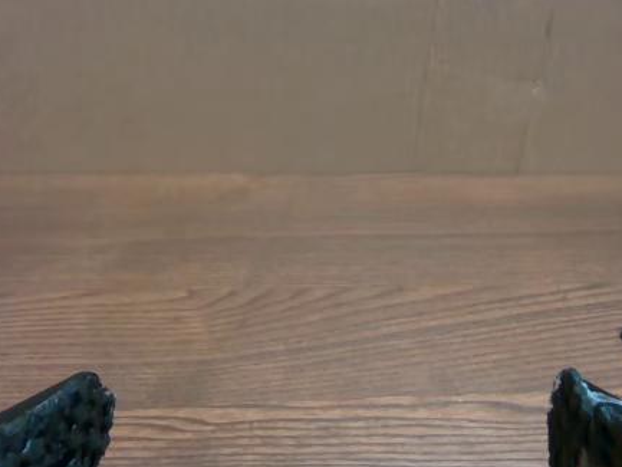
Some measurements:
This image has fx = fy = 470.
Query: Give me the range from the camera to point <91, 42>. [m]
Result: 0.547
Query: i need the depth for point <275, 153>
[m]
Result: 0.614
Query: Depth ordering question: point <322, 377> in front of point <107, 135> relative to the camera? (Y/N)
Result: Y.
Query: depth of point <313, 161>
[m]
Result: 0.620
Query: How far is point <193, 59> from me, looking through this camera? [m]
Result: 0.558
